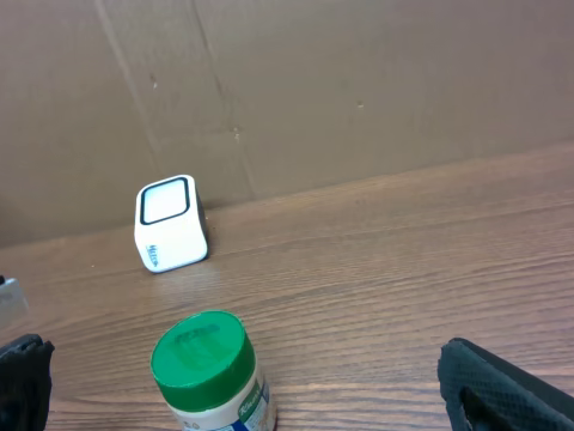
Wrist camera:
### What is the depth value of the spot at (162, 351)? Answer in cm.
Somewhere near 25.3 cm.

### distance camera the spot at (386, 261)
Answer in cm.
Estimated at 42.4 cm.

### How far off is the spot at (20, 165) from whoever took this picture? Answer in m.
It's roughly 0.678 m from the lens.

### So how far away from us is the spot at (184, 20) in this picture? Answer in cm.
About 53.7 cm from the camera.

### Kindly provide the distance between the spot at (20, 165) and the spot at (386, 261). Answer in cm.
Close to 66.7 cm.

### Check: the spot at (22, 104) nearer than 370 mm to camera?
No

